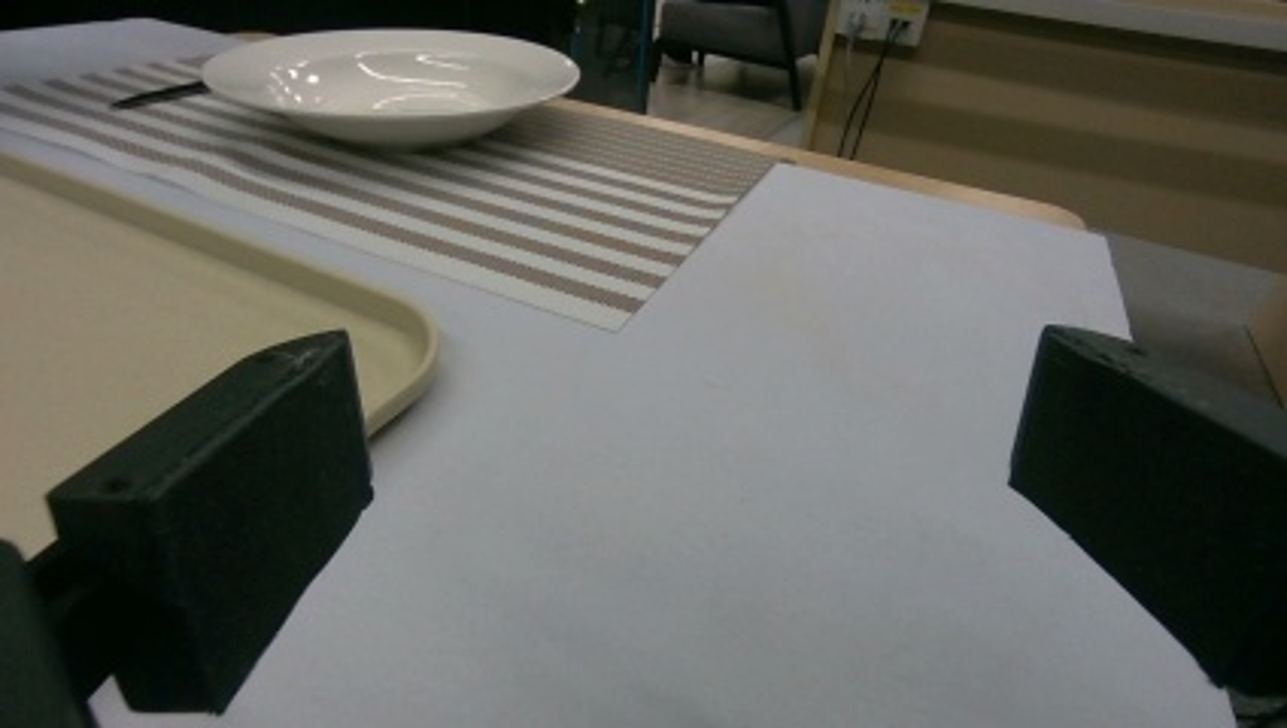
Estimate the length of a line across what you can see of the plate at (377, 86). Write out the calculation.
Actual size ~ 18.6 cm
Opposite edges: (213, 89), (569, 89)
Size in pixels = 569 - 213 = 356 px
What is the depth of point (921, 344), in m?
0.25
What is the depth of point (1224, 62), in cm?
117.5
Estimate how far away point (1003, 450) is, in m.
0.20
